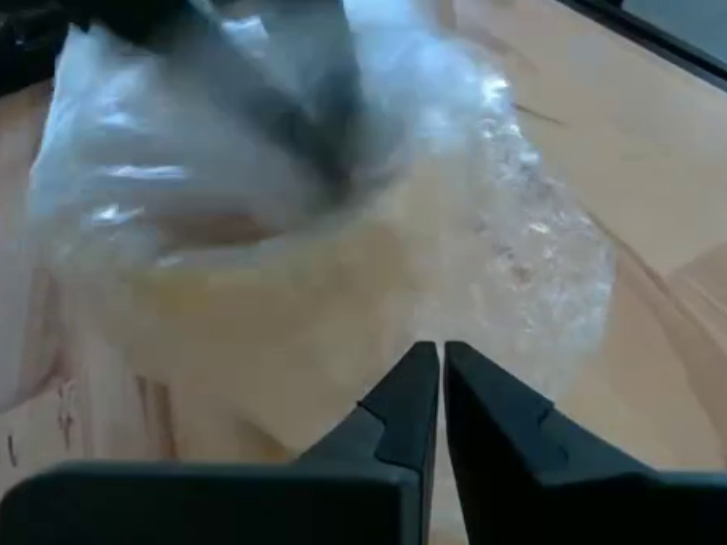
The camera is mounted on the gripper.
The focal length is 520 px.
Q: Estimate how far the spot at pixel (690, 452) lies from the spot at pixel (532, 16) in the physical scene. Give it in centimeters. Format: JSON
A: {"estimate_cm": 27.6}
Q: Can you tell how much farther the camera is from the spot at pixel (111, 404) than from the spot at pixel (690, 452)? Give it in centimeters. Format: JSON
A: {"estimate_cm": 6.3}
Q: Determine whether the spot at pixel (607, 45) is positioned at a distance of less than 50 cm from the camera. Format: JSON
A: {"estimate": true}
